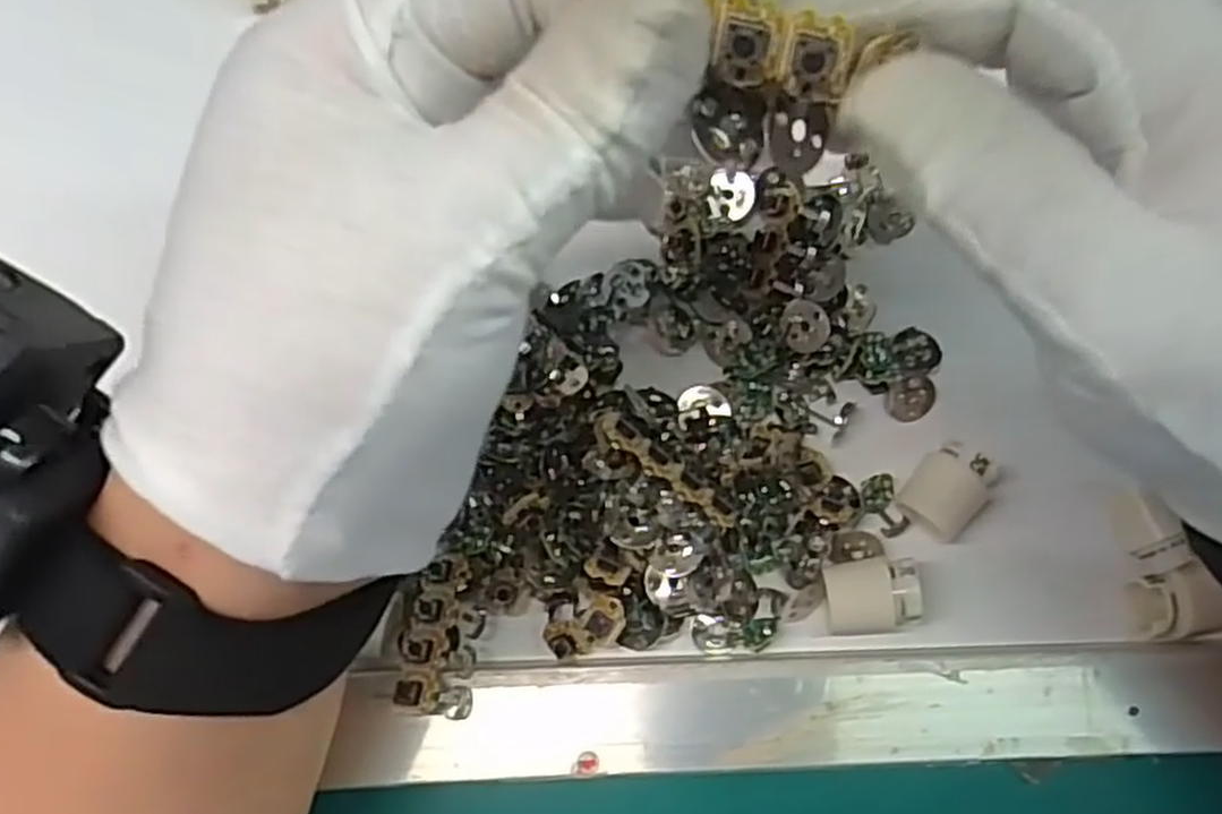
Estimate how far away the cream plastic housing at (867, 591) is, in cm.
25.7
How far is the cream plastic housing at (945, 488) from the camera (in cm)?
26.3
